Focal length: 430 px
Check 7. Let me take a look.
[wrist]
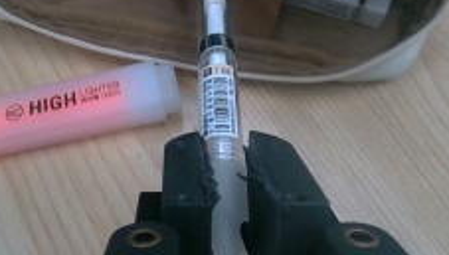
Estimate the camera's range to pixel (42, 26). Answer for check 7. Approximately 18.4 cm.
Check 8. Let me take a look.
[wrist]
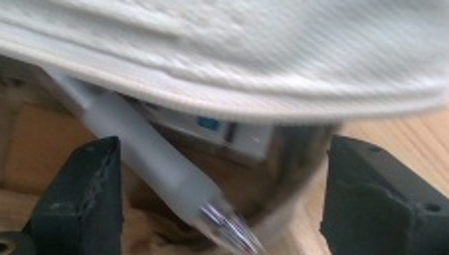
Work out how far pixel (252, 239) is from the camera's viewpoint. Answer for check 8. Approximately 8.7 cm.
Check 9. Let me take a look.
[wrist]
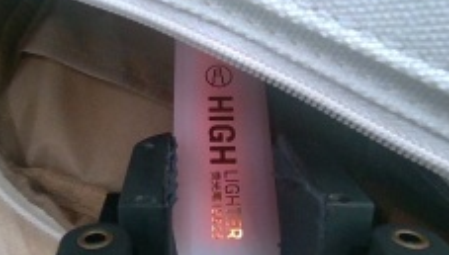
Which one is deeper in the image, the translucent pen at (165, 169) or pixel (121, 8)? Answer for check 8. The translucent pen at (165, 169).
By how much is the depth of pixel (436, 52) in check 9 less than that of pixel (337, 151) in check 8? 2.8 cm.
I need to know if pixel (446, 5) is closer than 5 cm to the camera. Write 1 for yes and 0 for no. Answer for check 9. 0
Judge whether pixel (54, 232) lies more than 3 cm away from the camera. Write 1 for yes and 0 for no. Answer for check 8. 1
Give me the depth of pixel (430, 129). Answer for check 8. Approximately 15.0 cm.
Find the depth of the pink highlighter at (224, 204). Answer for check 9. Approximately 9.0 cm.
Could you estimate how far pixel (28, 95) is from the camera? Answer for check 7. Approximately 16.4 cm.
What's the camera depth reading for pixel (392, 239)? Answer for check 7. Approximately 7.0 cm.
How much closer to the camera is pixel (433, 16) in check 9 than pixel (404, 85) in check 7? 11.6 cm.
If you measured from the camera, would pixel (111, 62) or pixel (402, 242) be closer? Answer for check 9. Pixel (402, 242).
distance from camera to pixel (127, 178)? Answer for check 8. Approximately 10.1 cm.
